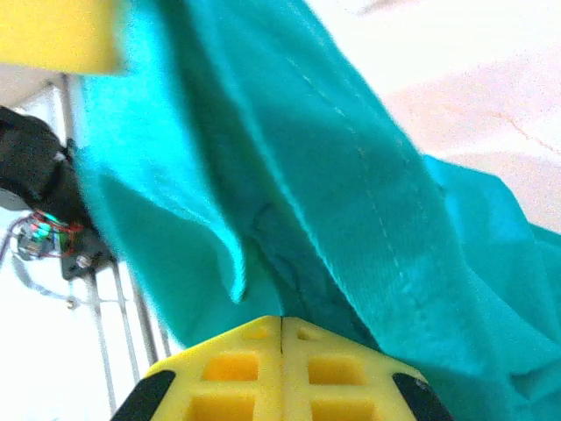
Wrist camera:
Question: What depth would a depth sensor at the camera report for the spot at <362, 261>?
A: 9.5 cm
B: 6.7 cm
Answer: B

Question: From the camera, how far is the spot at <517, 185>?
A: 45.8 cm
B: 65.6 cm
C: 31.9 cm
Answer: C

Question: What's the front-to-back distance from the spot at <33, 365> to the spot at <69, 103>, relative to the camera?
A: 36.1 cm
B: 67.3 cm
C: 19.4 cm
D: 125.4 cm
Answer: C

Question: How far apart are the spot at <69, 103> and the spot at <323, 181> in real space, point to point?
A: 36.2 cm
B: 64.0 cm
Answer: B

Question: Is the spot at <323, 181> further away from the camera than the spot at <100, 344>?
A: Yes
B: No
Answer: B

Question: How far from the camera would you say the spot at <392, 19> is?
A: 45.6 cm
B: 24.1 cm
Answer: A

